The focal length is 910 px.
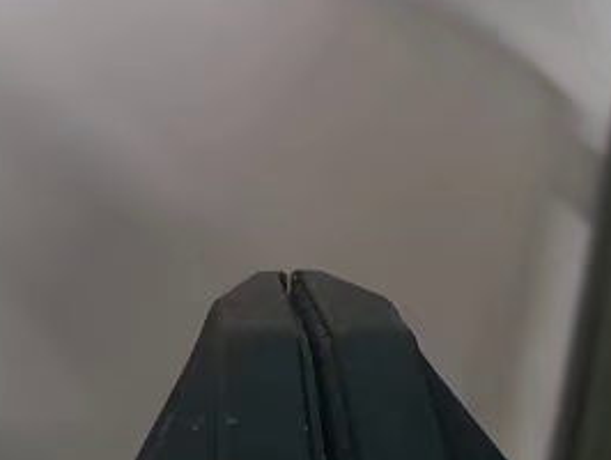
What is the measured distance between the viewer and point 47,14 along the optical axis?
0.518 feet

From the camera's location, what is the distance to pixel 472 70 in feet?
0.72

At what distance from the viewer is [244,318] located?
7.9cm

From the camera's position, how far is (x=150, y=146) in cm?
15.4

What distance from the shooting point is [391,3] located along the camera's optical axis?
0.717ft

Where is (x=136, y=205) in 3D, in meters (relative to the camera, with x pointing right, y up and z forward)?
(-0.027, 0.004, 0.144)

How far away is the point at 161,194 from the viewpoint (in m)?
0.15

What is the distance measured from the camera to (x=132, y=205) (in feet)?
0.47

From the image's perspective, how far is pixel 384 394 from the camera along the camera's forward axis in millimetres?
70

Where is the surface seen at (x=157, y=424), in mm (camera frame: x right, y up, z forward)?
(-12, -16, 72)

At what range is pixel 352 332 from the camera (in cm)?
7.6
